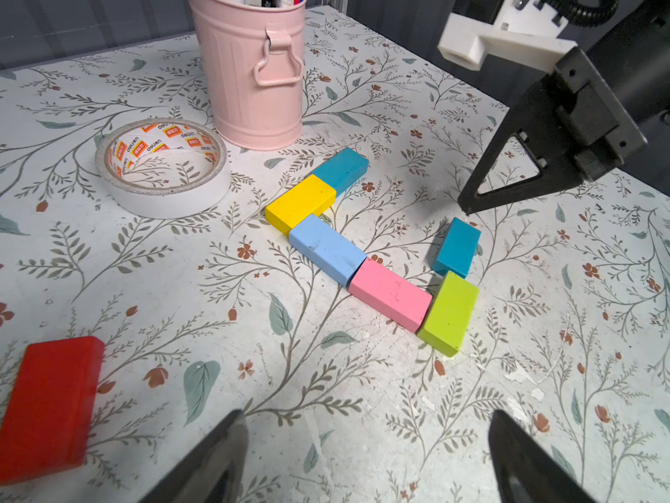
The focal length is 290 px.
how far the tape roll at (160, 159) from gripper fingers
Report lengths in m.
The fingertips are 0.287 m from the tape roll at (160, 159).
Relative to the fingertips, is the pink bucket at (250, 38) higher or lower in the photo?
In the photo, the pink bucket at (250, 38) appears higher than the fingertips.
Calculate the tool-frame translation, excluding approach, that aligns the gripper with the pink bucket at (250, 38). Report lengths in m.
The in-plane displacement from the gripper axis to the pink bucket at (250, 38) amounts to 0.090 m to the left and 0.129 m up.
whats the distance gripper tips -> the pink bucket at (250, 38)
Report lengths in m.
Around 0.263 m to the pink bucket at (250, 38).
